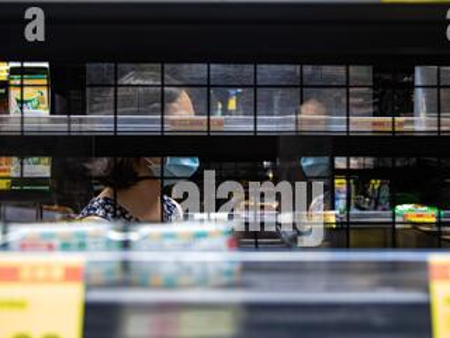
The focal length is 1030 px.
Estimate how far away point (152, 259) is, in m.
1.426
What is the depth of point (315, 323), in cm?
138.0
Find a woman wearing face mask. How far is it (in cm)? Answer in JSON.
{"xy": [131, 207], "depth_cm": 232.6}
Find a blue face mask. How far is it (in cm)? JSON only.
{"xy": [176, 166], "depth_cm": 234.4}
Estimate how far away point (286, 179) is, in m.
2.324
